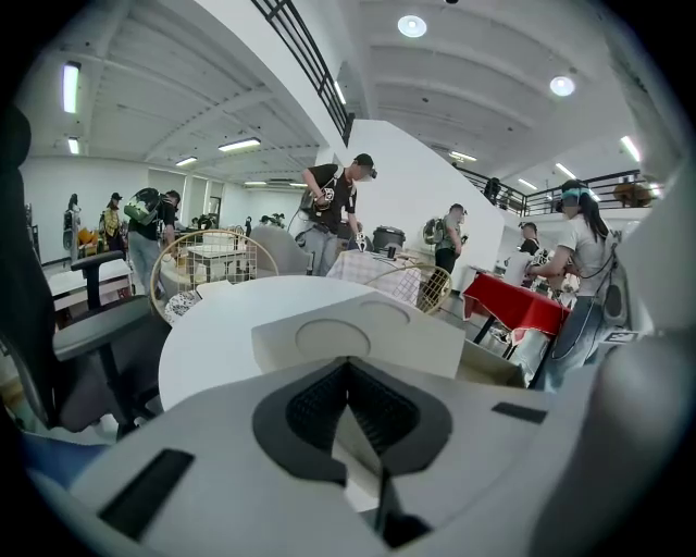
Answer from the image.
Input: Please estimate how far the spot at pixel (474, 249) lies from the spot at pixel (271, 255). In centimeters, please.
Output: 403.1 centimeters
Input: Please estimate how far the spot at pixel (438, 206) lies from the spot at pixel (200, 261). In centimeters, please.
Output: 407.5 centimeters
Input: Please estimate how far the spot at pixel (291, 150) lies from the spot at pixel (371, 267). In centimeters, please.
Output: 382.2 centimeters
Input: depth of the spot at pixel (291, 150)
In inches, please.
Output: 126.1 inches
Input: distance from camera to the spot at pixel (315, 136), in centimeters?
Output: 221.7 centimeters
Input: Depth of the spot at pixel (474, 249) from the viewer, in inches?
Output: 123.9 inches
